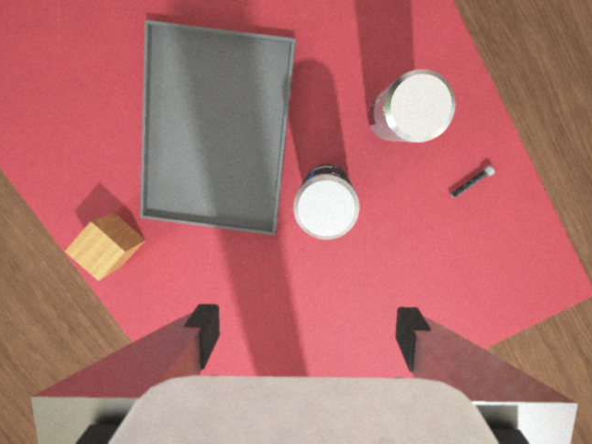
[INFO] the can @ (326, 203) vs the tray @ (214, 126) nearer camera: the can
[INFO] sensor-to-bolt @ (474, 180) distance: 41.0 centimeters
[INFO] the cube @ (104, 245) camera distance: 42.1 centimeters
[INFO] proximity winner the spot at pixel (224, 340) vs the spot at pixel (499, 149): the spot at pixel (499, 149)
